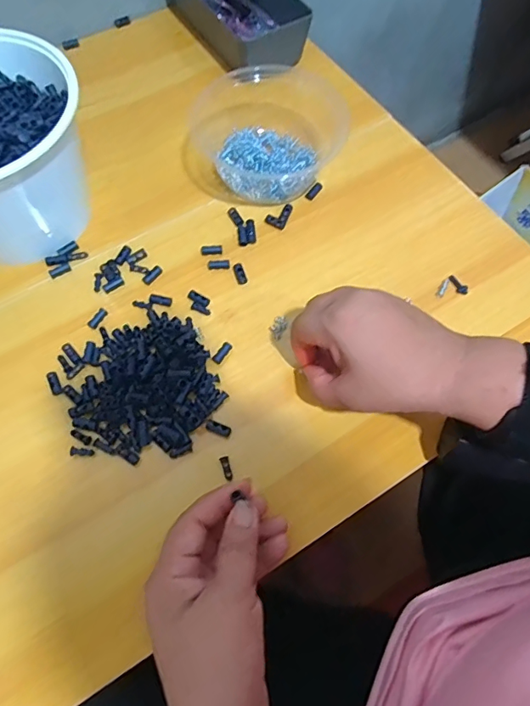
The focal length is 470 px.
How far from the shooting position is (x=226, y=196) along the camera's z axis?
1.471 feet

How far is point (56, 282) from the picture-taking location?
0.410 meters

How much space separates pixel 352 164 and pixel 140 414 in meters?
0.315

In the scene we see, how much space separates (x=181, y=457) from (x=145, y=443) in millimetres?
28

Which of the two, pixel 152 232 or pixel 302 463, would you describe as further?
pixel 152 232

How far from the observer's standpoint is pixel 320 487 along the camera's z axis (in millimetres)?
341

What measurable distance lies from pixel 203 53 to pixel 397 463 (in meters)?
0.487

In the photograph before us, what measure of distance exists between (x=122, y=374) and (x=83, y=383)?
0.109 ft

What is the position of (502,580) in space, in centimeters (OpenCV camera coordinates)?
(16.4, 15.7, 32.7)

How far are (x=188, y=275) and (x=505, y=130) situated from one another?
1.519 m

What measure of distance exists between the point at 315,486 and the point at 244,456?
0.183ft

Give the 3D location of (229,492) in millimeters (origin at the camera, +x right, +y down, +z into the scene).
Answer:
(-22, 87, 296)

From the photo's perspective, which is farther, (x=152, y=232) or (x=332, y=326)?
(x=152, y=232)

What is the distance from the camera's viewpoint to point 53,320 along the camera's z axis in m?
0.393

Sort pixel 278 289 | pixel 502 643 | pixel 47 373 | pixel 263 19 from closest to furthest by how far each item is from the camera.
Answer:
pixel 502 643 → pixel 47 373 → pixel 278 289 → pixel 263 19

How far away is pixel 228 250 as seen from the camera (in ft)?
1.381

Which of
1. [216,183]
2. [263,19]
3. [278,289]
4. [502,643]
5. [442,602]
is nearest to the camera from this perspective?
[502,643]

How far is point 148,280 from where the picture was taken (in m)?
0.407

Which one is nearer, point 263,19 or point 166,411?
point 166,411

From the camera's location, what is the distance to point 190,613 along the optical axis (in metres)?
0.245

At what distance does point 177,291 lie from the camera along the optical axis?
0.404 meters

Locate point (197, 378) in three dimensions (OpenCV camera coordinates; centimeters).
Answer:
(-5.2, 2.0, 36.4)

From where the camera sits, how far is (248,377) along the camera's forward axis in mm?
373
